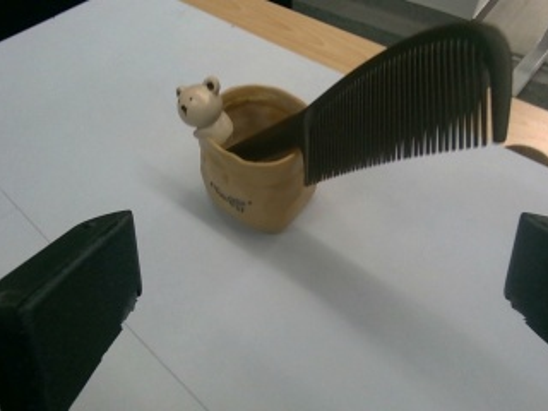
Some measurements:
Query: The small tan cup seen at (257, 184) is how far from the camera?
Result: Approx. 0.226 metres
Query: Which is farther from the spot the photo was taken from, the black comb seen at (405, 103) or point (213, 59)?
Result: Point (213, 59)
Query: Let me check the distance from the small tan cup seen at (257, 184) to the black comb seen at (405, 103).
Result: Approx. 0.106 metres
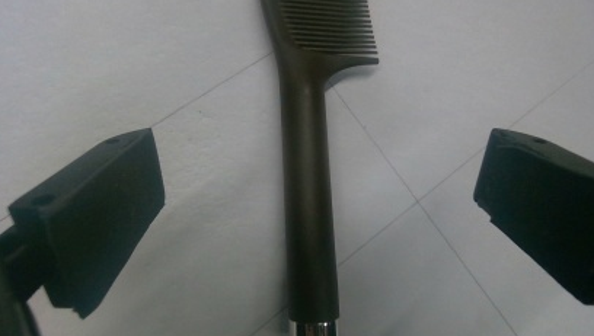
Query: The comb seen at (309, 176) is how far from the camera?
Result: Approx. 0.124 metres
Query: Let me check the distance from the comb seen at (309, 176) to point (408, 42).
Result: Approx. 0.084 metres
